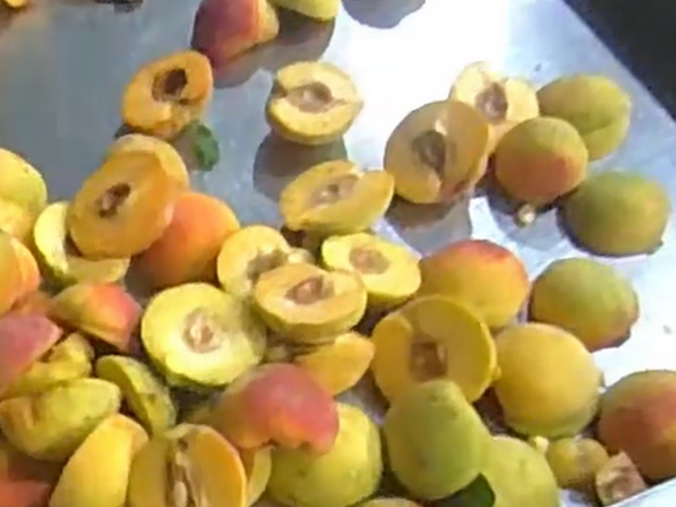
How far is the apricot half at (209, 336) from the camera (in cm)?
50.4
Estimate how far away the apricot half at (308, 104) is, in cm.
62.9
